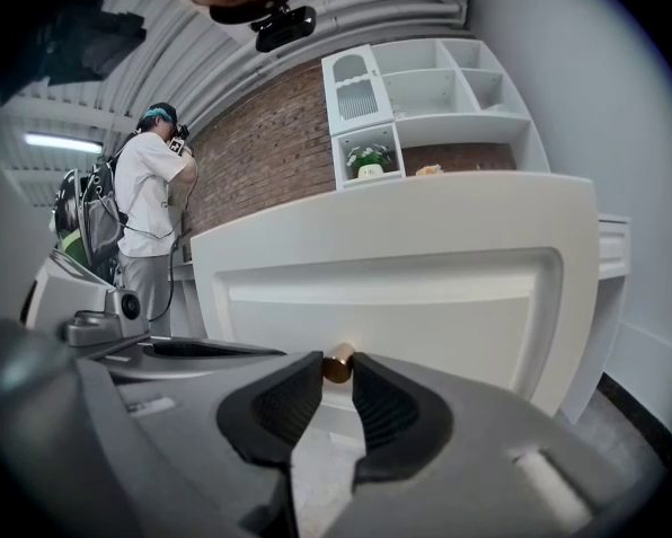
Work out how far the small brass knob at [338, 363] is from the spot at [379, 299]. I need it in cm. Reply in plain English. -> Straight-line distance, the small brass knob at [338, 363] to the spot at [379, 299]: 5cm.
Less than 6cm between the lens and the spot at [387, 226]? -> nope
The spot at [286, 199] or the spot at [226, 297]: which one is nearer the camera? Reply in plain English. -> Out of the spot at [286, 199] and the spot at [226, 297], closest to the camera is the spot at [226, 297].
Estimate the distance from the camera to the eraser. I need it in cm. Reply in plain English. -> I'd need a view that shows the eraser, and this one doesn't.
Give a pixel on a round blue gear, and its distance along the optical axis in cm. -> The camera can't see the round blue gear from here.
